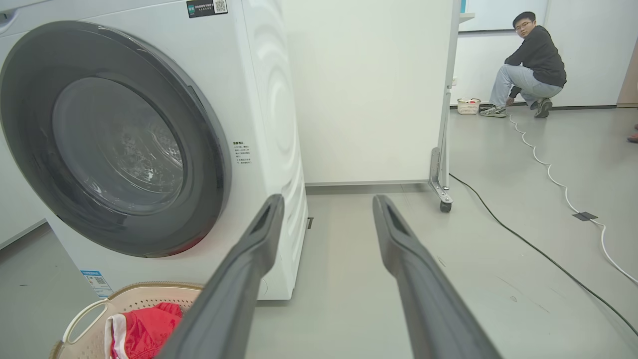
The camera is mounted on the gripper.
(1) What's the extra depth of the spot at pixel column 400, row 131 beyond the spot at pixel column 191, row 295?
Solution: 0.446 meters.
(2) How distant is the spot at pixel column 512, row 218 from the person seen at column 533, row 60?
Solution: 1.781 meters.
(3) Find the distance between the person seen at column 533, row 60 and the camera.
Solution: 1.873 meters.
(4) Does the camera see the spot at pixel column 170, row 41 at a greater distance than the spot at pixel column 80, row 159? Return a boolean.
Solution: False
(5) Estimate how far from the lens the spot at pixel column 150, row 300 is.
Solution: 0.571 meters.
(6) quick check: the spot at pixel column 512, row 218 or the spot at pixel column 134, row 52 closer to cam?
Solution: The spot at pixel column 134, row 52.
